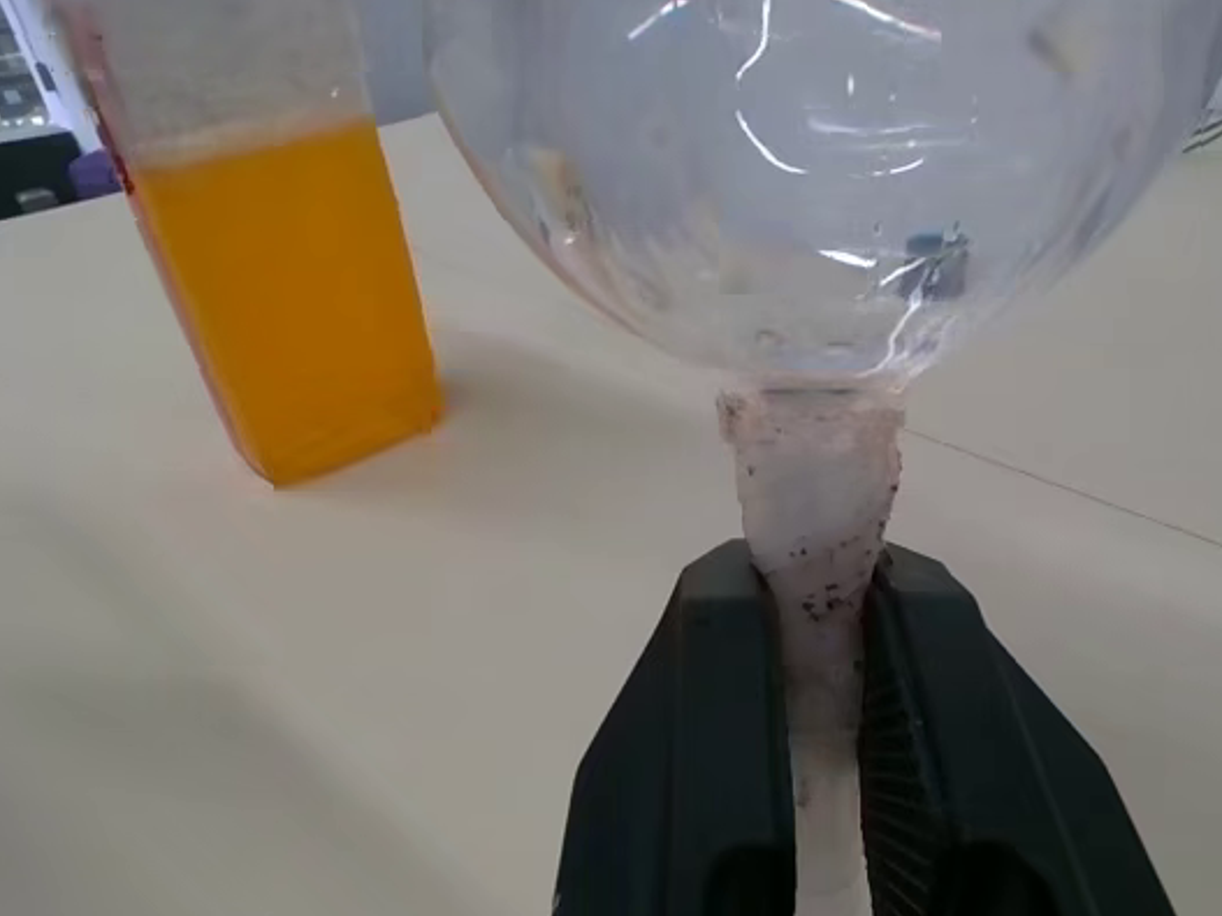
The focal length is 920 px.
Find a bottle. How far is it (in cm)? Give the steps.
Location: (212, 38)
Endpoints: (137, 213), (374, 126)
Apparent size = sqrt((374 - 137)**2 + (213 - 126)**2) = 252 px
Physical size ~ 6.1 cm
Distance = focal length * physical size / apparent size = 920 * 6.1 / 252 = 22.3 cm
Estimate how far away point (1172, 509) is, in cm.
22.2
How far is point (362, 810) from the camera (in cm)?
16.5
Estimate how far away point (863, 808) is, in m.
0.082
